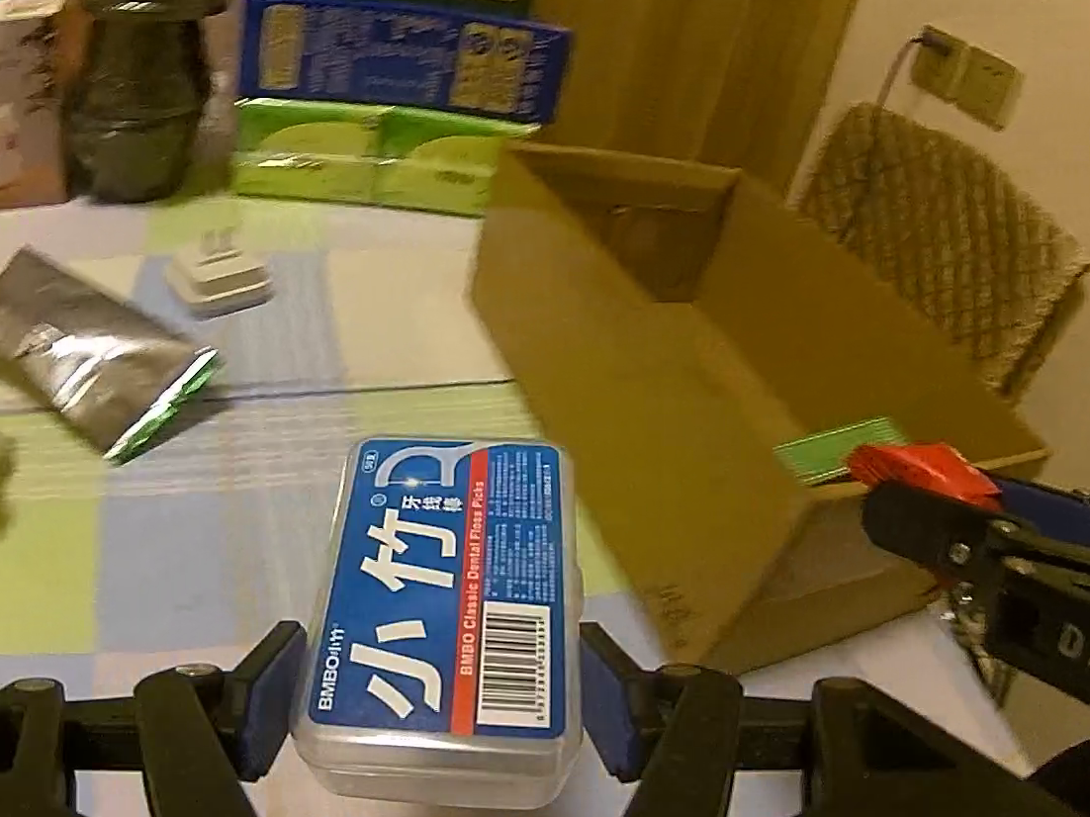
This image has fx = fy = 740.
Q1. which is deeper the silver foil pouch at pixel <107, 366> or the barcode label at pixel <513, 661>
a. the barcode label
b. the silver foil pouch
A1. b.

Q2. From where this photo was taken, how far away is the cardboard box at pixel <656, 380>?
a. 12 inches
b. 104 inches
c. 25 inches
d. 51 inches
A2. a.

